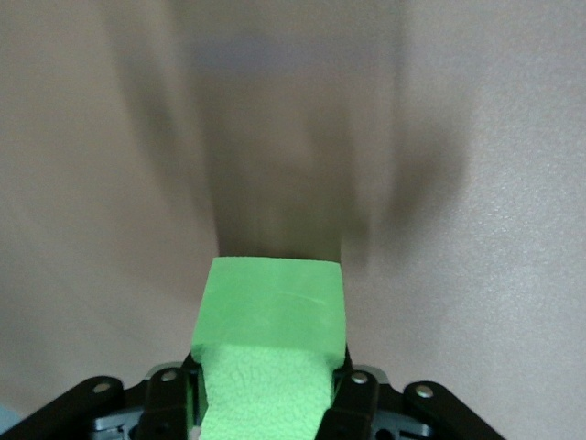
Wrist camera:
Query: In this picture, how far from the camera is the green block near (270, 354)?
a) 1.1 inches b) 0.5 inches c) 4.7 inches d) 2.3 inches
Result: c
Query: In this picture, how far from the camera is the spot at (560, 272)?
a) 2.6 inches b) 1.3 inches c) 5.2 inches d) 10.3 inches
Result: c
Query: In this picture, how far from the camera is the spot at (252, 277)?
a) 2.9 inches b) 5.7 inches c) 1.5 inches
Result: b
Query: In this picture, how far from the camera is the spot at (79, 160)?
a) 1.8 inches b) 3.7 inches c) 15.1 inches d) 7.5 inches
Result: d
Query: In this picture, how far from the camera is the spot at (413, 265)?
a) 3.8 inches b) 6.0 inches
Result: b
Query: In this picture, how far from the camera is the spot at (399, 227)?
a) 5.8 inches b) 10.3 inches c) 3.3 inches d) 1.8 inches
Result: a
